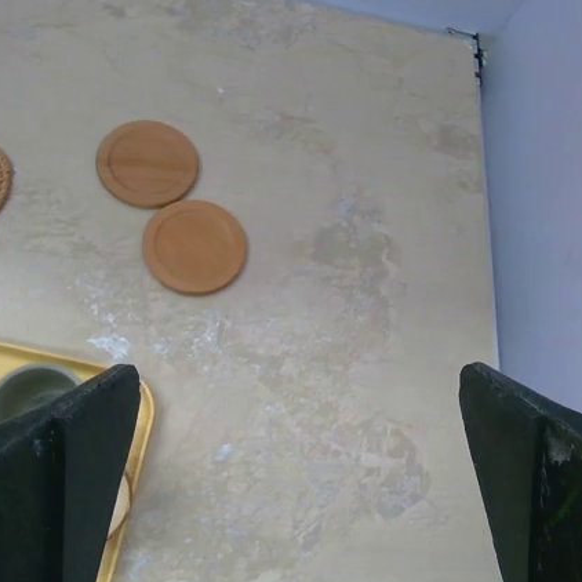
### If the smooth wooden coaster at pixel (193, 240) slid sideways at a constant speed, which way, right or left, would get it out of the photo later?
Right

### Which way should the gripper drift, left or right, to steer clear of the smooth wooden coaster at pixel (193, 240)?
Right

